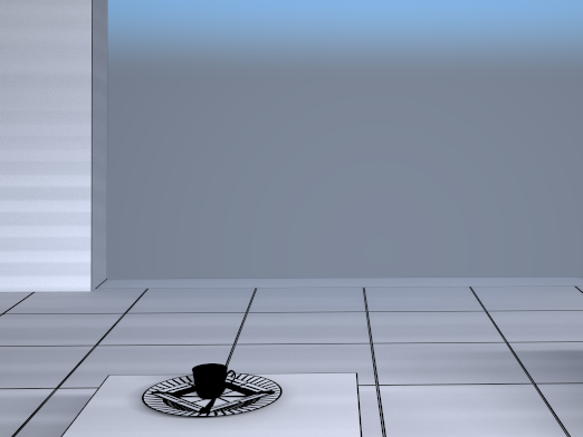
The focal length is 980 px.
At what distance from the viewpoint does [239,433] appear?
7.37 ft

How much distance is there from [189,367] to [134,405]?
1.71m

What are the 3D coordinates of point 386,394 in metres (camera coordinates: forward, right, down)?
(3.75, 0.36, 0.65)

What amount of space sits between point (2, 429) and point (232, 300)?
2.01 metres

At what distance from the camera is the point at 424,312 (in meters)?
5.02

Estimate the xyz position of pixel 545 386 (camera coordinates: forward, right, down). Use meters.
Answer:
(3.80, 0.97, 0.64)

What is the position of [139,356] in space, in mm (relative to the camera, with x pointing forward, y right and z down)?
(4327, -633, 569)

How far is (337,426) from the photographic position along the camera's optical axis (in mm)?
2272

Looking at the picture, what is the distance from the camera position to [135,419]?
2.35m

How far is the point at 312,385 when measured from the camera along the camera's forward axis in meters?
2.57

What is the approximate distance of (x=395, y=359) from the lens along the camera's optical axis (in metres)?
4.20

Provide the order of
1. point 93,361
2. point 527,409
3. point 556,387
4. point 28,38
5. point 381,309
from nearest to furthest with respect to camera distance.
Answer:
1. point 527,409
2. point 556,387
3. point 93,361
4. point 381,309
5. point 28,38

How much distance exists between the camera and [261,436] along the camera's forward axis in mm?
2222

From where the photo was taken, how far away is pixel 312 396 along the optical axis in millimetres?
2484

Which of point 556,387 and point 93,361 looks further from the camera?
point 93,361

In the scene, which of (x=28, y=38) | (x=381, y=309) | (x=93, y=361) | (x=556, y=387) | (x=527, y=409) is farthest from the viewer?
(x=28, y=38)

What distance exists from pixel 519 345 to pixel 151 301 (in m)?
2.00

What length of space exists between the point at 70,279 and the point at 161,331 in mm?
1105

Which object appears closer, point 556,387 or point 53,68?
point 556,387

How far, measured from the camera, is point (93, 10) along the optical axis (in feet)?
17.9

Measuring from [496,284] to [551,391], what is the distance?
198cm

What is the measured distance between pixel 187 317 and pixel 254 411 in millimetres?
2660
